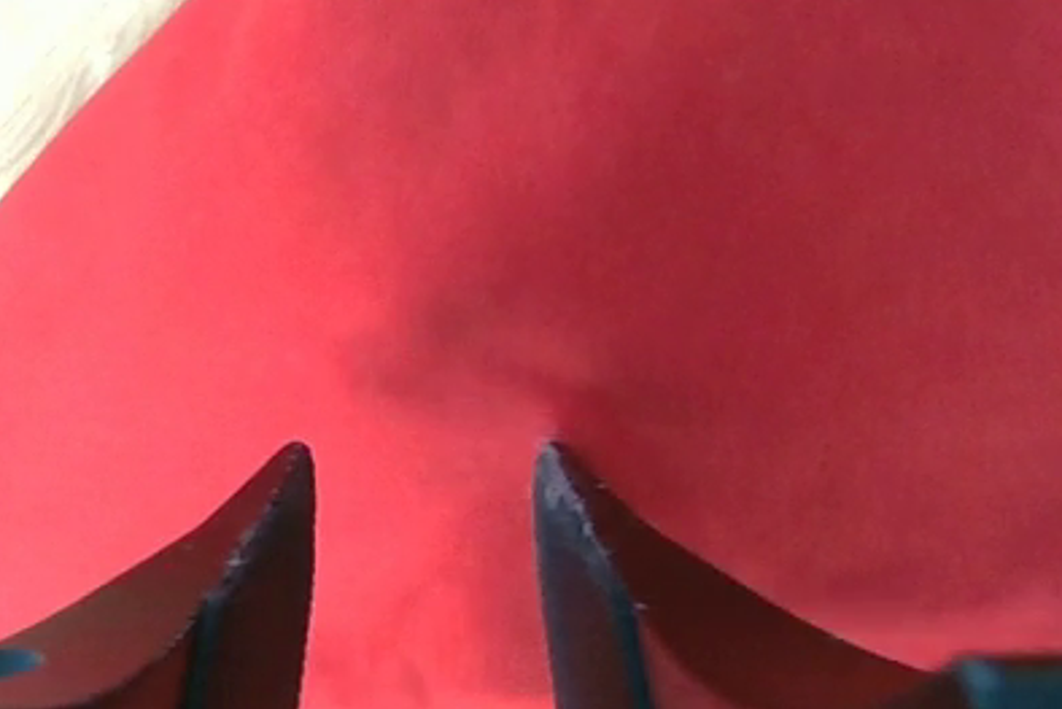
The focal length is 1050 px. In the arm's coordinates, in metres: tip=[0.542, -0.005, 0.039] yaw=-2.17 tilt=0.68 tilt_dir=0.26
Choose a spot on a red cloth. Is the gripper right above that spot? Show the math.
Red cloth: at (764, 84)
Going straight down, the gripper lands at: (473, 422)
Error right in the picture ≈ 0.037 m
Error up in the picture ≈ 0.056 m
Picture right, in the arm's axes = (cos(yaw), sin(yaw)) = (cos(-2.17), sin(-2.17)) = (-0.564, -0.826)
Picture up, in the arm's axes = (-sin(yaw), cos(yaw)) = (0.826, -0.564)
Move = error right × picture right + error up × picture up = 0.037 × (-0.564, -0.826) + 0.056 × (0.826, -0.564) = (0.025, -0.062) m
Target = tip + move = (0.542, -0.005) + (0.025, -0.062) = (0.567, -0.067) m
Distance to move = √(0.025² + (-0.062)²) = 0.067 m
Lined up (within 0.02 m)? 0.067 ≥ 0.02, so no
